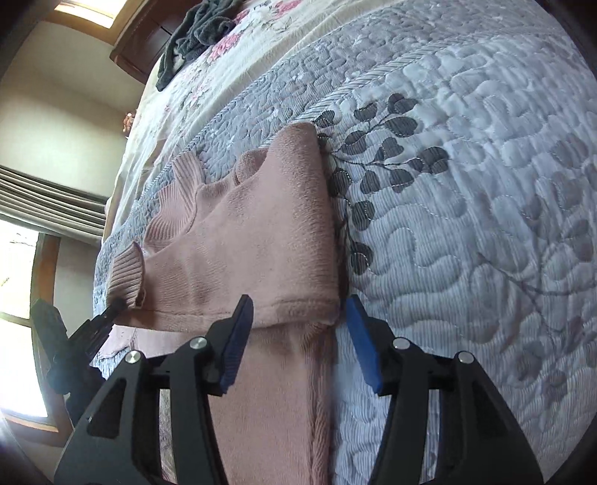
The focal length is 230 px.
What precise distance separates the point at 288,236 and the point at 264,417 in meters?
0.147

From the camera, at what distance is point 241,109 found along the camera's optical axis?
11.67 inches

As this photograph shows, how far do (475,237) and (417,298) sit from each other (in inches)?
1.72

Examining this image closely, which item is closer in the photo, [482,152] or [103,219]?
[482,152]

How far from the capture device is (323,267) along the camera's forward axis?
13.5 centimetres

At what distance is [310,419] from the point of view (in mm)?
115

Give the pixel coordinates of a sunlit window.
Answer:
(18, 268)

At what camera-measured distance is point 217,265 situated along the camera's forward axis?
21.5cm

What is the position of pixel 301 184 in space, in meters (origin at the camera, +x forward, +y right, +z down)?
(0.156, 0.001, -0.043)

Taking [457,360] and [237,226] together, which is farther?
[237,226]

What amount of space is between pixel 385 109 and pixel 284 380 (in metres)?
0.210

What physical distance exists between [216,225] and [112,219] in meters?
0.792

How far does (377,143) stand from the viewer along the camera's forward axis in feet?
0.460

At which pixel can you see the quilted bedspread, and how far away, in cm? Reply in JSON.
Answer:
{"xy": [485, 168], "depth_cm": 9.0}

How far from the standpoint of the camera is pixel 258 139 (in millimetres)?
243

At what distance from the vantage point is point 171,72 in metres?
0.698

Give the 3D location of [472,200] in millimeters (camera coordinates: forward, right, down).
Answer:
(94, 91, -23)

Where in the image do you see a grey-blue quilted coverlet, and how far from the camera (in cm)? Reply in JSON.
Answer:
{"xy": [466, 186], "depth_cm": 9.7}

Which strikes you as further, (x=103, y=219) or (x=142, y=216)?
(x=103, y=219)

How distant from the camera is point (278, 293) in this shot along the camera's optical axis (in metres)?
0.144
